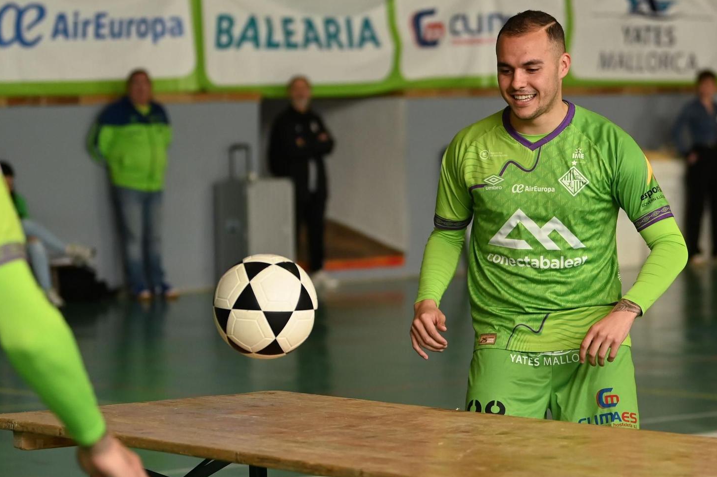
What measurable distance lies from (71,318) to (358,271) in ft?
17.4

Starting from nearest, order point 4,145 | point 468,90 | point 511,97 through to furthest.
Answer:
point 511,97, point 4,145, point 468,90

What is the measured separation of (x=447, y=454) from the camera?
440cm

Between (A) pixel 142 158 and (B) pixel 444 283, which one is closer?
(B) pixel 444 283

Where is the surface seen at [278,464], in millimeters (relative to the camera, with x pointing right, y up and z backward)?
(-221, -627, -4409)

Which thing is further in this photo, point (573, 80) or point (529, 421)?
point (573, 80)

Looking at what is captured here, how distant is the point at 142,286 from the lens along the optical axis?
18541 mm

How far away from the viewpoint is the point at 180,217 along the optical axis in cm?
1939

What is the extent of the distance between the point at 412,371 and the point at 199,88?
7.86 meters

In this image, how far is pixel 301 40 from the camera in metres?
20.0

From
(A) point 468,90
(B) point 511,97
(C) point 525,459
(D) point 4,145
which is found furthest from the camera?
(A) point 468,90

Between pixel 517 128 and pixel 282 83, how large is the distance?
14.2 metres

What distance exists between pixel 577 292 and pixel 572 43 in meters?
16.6

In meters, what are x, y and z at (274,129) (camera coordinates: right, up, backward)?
(-1.05, 1.35, -19.71)

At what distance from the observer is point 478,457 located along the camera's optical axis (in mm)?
4338

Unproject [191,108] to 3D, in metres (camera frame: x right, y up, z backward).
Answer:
(-2.05, 1.61, -19.47)

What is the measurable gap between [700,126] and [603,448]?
18.5 m

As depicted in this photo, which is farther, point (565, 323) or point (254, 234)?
point (254, 234)

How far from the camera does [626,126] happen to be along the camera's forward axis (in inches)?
903

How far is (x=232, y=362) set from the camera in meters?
13.1

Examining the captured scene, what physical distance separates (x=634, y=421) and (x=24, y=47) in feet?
44.4

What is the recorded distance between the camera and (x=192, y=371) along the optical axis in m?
12.5

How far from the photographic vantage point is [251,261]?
6.86 m
